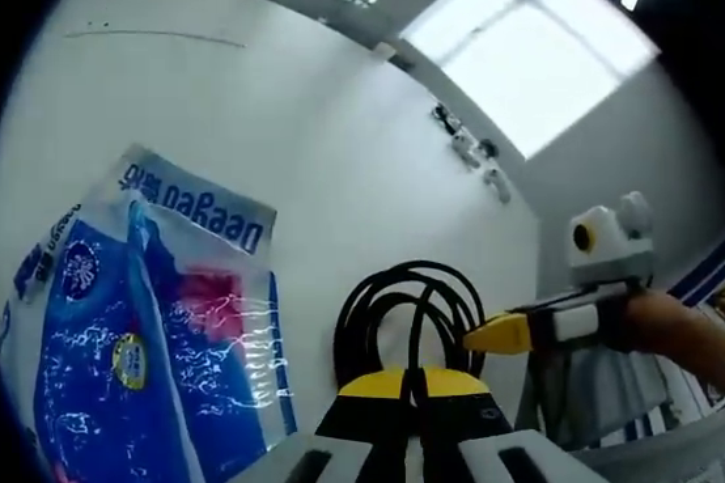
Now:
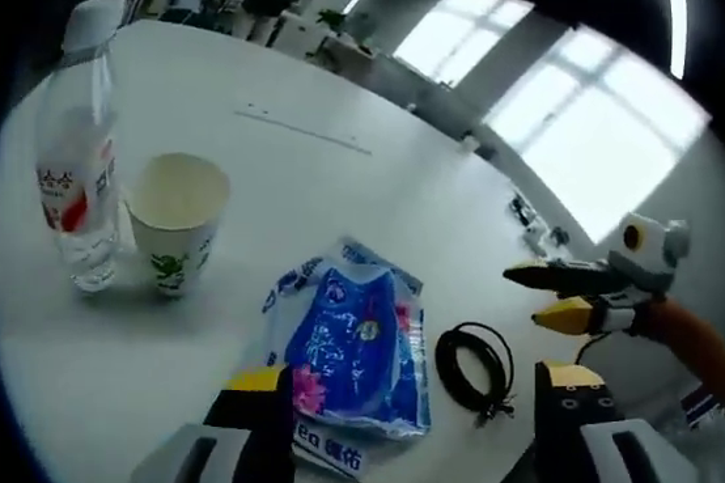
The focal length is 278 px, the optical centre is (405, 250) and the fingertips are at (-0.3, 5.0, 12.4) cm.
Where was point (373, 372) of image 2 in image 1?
[161, 467]
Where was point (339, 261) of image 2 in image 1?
[107, 198]
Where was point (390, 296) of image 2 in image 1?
[156, 265]
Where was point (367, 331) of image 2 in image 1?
[132, 366]
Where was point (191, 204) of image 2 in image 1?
out of view
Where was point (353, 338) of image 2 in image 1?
[109, 388]
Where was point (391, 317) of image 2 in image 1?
[159, 321]
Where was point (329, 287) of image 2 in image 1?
[66, 267]
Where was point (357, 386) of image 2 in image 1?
out of view
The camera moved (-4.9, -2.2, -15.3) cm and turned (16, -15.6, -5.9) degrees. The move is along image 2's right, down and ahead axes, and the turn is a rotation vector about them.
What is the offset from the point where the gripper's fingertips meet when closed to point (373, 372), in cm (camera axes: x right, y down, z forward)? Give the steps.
Match in image 1: (161, 467)
Lens distortion: too large to triangulate
Estimated depth ≈ 19.1 cm
Right of the camera ≈ -2.4 cm
Down from the camera ≈ 9.0 cm
From the fingertips = (right, down, depth) - fingertips = (-2.4, 9.0, 19.1) - (-0.3, 5.0, 12.4) = (-2.1, 4.0, 6.7) cm
Between the fingers? no
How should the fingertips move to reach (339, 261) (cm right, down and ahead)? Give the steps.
Match in image 1: (107, 198)
Lens distortion: too large to triangulate
Estimated depth ≈ 26.8 cm
Right of the camera = (x - centre x) × depth / focal length = (339 - 405) × 26.8 / 278 = -6.4 cm
Down from the camera = (y - centre y) × depth / focal length = (261 - 250) × 26.8 / 278 = 1.1 cm
From the fingertips = (right, down, depth) - fingertips = (-6.4, 1.1, 26.8) - (-0.3, 5.0, 12.4) = (-6.1, -3.9, 14.4) cm
Between the fingers? no
